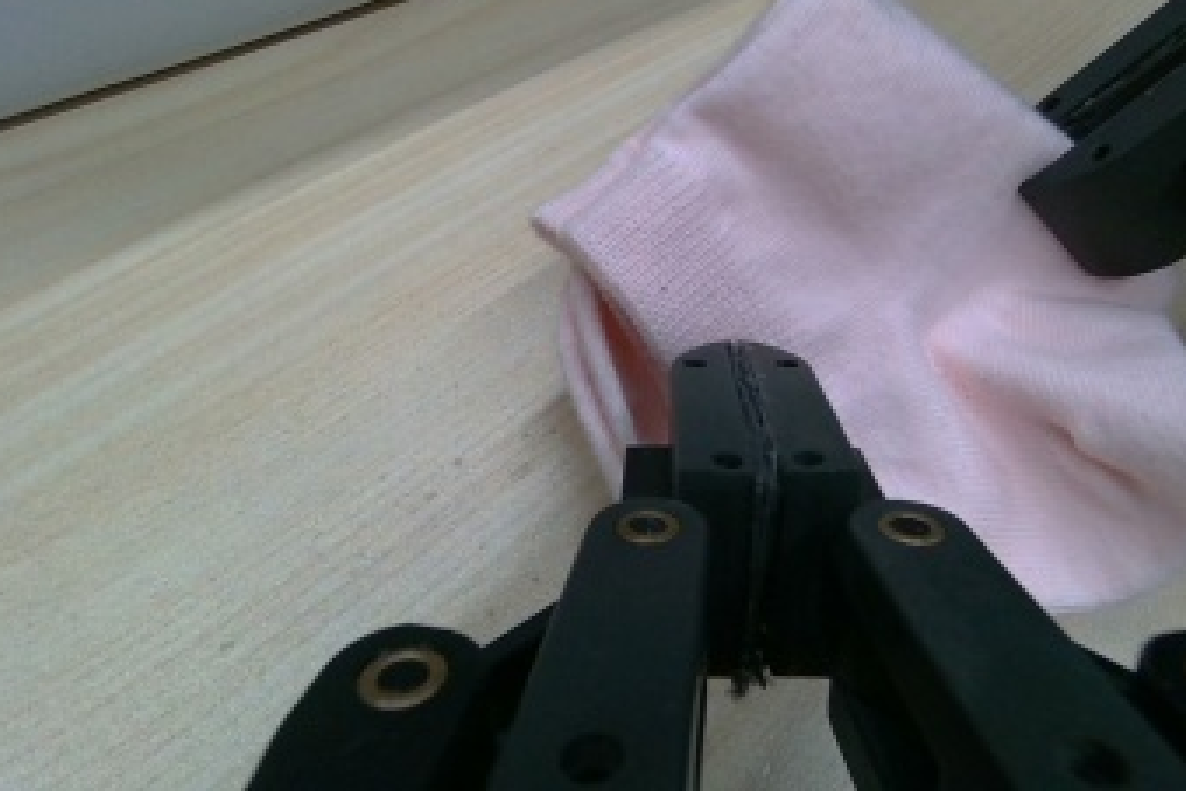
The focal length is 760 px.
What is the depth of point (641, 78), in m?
0.182
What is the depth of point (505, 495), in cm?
11.7
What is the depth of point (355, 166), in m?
0.153
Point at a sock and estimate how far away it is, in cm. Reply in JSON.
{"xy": [872, 246], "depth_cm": 10.5}
